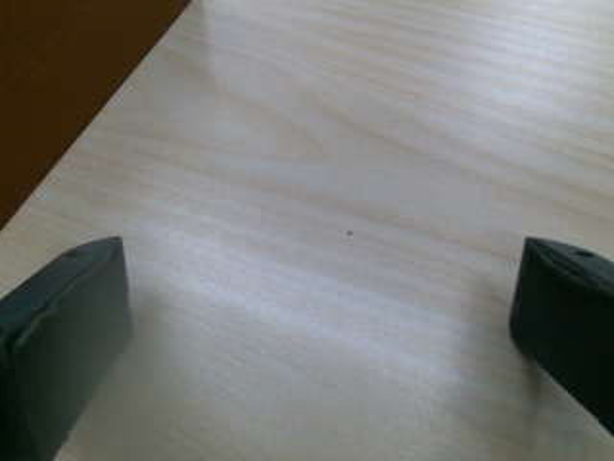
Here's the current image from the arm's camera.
[request] Estimate depth: the surface at (x=194, y=381). I need it in cm.
[reply] about 9.8 cm
[request] What's the camera's distance to the surface at (x=304, y=331)? I need it in cm.
[reply] about 10.4 cm
[request] So how far is the surface at (x=434, y=179) from the surface at (x=194, y=381)? I need it in cm.
[reply] about 8.5 cm
[request] Depth of the surface at (x=522, y=398) from the viewer? I need it in cm.
[reply] about 9.8 cm
